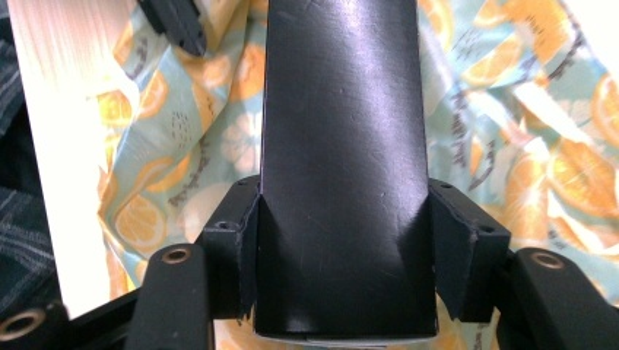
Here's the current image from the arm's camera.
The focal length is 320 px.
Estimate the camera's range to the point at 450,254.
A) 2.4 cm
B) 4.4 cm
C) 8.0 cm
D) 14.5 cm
C
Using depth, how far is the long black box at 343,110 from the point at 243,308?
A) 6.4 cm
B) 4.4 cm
A
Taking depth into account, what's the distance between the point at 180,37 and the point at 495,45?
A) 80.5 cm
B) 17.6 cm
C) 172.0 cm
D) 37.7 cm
B
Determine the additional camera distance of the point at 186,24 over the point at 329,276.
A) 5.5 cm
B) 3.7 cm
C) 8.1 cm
C
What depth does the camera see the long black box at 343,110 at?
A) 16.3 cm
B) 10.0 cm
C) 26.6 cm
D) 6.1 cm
B
